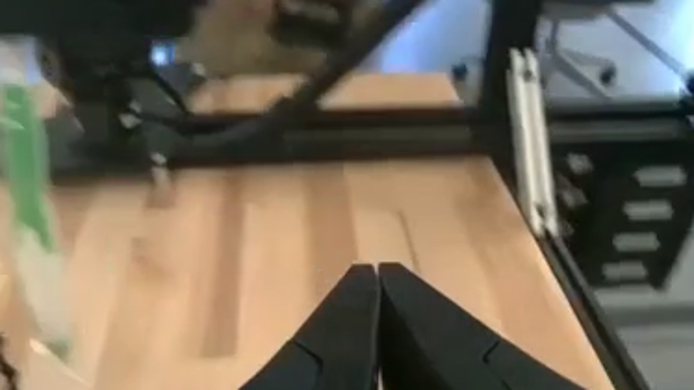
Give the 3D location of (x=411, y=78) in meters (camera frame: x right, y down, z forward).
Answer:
(0.072, -0.132, 0.680)

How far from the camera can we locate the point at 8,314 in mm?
405

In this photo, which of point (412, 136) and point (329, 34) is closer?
point (329, 34)

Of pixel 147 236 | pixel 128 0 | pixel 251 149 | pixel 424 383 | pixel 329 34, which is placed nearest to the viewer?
pixel 424 383

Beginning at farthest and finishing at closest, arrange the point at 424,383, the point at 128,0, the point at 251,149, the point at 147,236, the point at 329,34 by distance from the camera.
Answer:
1. the point at 251,149
2. the point at 147,236
3. the point at 329,34
4. the point at 128,0
5. the point at 424,383

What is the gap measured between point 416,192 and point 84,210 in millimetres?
282

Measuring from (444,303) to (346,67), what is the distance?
16.89 inches

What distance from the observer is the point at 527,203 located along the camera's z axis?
19.43 inches

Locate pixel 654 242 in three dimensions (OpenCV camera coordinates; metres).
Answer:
(0.317, 0.048, 0.633)

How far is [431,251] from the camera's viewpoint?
464 millimetres

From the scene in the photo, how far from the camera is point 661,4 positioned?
3.264m

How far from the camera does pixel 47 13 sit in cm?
16.2

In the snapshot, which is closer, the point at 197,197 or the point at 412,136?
the point at 197,197

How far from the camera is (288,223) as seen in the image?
0.487 meters

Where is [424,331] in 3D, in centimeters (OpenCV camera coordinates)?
(1.0, 1.7, 7.9)

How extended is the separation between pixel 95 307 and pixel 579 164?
446mm

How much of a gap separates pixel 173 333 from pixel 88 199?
0.177 meters

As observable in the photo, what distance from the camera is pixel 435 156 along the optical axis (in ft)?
1.859

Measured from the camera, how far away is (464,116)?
22.75 inches

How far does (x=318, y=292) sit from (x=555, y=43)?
2.312m

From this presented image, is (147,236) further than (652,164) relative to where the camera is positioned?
No

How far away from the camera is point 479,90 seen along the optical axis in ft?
1.768

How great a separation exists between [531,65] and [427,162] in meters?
0.126
